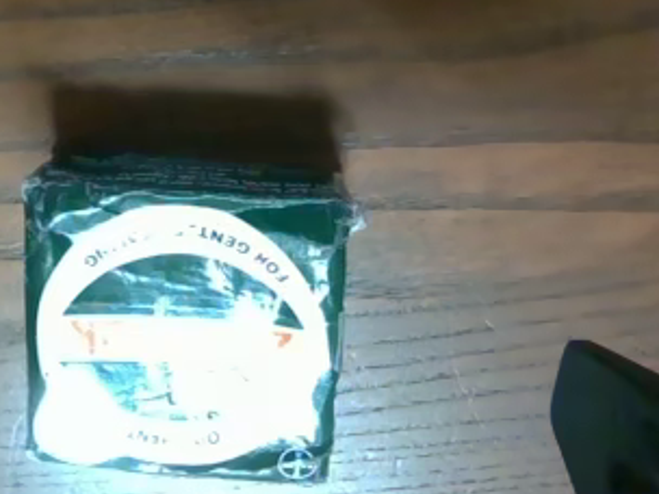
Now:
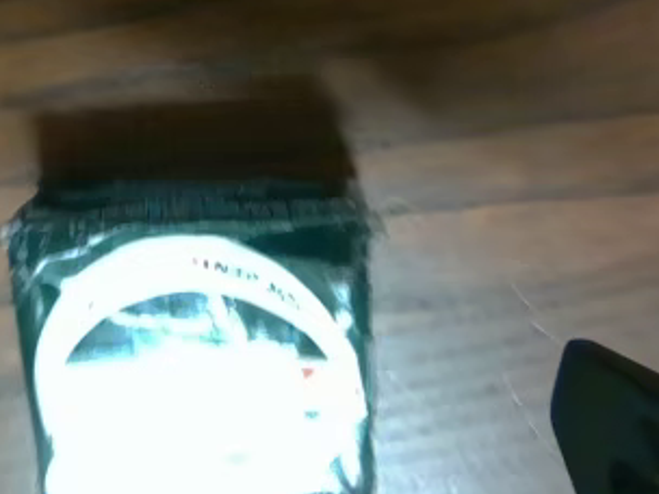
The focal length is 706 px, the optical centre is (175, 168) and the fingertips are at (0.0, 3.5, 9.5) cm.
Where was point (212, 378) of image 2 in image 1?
[197, 336]
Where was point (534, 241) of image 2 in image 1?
[490, 245]
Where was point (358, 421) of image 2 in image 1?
[323, 387]
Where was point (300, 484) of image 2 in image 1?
[266, 438]
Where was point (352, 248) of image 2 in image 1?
[335, 228]
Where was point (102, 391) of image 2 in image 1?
[97, 340]
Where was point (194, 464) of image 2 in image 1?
[172, 413]
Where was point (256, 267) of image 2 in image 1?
[248, 238]
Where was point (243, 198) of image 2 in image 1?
[242, 176]
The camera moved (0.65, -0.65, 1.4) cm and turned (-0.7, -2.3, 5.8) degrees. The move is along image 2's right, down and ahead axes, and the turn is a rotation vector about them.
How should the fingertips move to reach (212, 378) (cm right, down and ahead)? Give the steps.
Same point in image 1: (197, 336)
Lens distortion: small
Corrected for the turn = (197, 336) rotated by (0.7, 2.3, -5.8) degrees = (242, 323)
Disparity in y = 323 - 378 = -55 px
Pixels from centre = 323 - 168 = 155 px
Depth = (focal length × move down - pixels from centre × move ahead) / disparity = (706 × (-0.65) - 155 × 1.4) / (-55) = (-458.9 - 217) / (-55) = -675.9 / (-55) = 12.3 cm
Right of the camera = (x - centre x) × depth / focal length = (212 - 175) × 12.3 / 706 = 0.6 cm
Down from the camera = (y - centre y) × depth / focal length = (378 - 168) × 12.3 / 706 = 3.7 cm
Offset = (right, down, depth) - fingertips = (0.6, 3.7, 12.3) - (0.0, 3.5, 9.5) = (0.6, 0.2, 2.8) cm
Between the fingers? no
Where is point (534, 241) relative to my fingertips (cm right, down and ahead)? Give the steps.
Same point in image 1: (490, 245)
Lens distortion: small
Corrected for the turn = (490, 245) rotated by (0.7, 2.3, -5.8) degrees = (530, 203)
Disparity in y = 203 - 241 = -38 px
Pixels from centre = 203 - 168 = 35 px
Depth = (focal length × move down - pixels from centre × move ahead) / disparity = (706 × (-0.65) - 35 × 1.4) / (-38) = (-458.9 - 49) / (-38) = -507.9 / (-38) = 13.4 cm
Right of the camera = (x - centre x) × depth / focal length = (534 - 175) × 13.4 / 706 = 6.8 cm
Down from the camera = (y - centre y) × depth / focal length = (241 - 168) × 13.4 / 706 = 1.4 cm
Offset = (right, down, depth) - fingertips = (6.8, 1.4, 13.4) - (0.0, 3.5, 9.5) = (6.8, -2.1, 3.9) cm
Between the fingers? no
